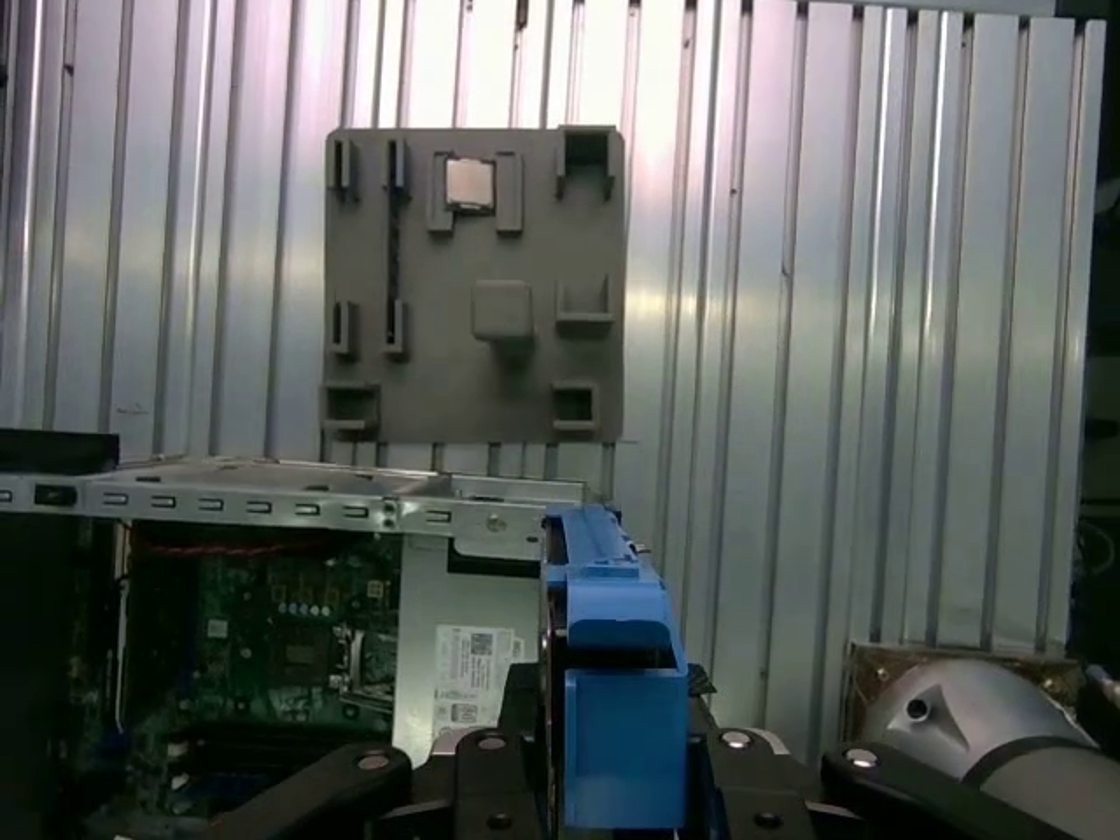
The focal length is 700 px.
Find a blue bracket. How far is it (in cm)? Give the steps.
Position in the image: (623, 704)
Edge pixels: (565, 672), (686, 663)
Size in pixels = √((686 - 565)² + (672 - 663)²) = 121 px
True size ≈ 2.1 cm
Distance = focal length · true size / size in pixels = 700 · 2.1 / 121 = 12.1 cm
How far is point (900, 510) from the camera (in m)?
0.494
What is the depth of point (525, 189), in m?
0.482
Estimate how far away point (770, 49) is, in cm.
49.3
